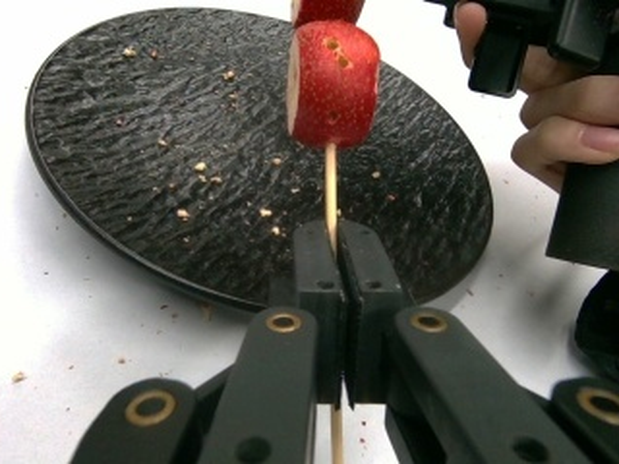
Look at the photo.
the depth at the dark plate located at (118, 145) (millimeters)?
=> 163 mm
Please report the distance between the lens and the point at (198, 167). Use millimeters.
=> 174 mm
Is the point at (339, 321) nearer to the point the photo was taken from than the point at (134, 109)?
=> yes
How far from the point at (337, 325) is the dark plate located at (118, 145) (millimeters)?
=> 128 mm
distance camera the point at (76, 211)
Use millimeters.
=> 126 mm
